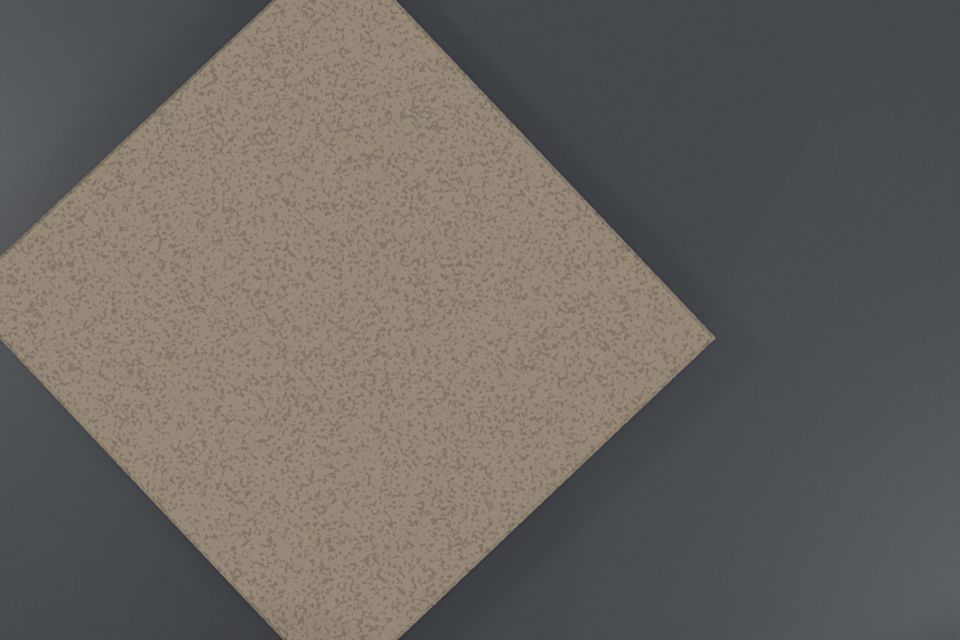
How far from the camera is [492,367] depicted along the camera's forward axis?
31.6cm

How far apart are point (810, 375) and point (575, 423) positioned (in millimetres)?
59

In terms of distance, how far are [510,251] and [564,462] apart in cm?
4.5

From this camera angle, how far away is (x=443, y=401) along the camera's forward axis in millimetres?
316

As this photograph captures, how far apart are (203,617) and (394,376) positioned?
0.238ft

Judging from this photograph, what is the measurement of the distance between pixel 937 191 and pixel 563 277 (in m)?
0.09

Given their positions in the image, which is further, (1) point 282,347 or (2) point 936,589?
(2) point 936,589

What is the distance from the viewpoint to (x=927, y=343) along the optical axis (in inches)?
13.33

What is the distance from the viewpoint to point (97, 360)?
31.6cm

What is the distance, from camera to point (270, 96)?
31.7 cm

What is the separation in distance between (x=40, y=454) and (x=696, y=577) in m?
0.15

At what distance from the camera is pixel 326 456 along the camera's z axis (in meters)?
0.32

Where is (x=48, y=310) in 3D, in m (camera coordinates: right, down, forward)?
(-0.089, -0.002, 0.316)

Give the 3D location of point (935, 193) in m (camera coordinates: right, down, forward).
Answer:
(0.101, -0.028, 0.339)

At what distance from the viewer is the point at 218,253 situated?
316mm

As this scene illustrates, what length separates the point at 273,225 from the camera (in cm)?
31.7

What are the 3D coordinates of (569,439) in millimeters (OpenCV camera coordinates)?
(19, 25, 316)

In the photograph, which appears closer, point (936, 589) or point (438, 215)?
point (438, 215)

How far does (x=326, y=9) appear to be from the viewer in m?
0.32

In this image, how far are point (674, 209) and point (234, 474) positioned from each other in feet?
0.37

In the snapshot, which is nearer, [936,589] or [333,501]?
[333,501]
